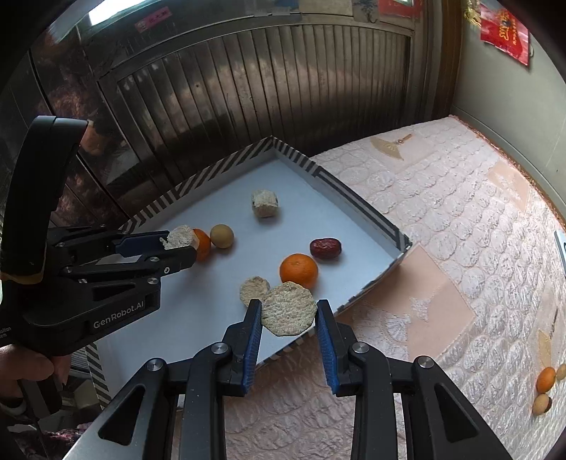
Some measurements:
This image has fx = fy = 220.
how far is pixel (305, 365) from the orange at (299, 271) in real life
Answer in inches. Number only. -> 3.0
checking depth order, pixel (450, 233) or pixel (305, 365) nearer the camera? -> pixel (305, 365)
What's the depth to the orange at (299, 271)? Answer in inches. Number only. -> 6.7
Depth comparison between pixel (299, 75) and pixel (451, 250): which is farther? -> pixel (299, 75)
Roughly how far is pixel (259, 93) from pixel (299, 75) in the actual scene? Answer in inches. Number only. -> 3.2
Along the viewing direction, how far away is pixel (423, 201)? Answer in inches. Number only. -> 8.7
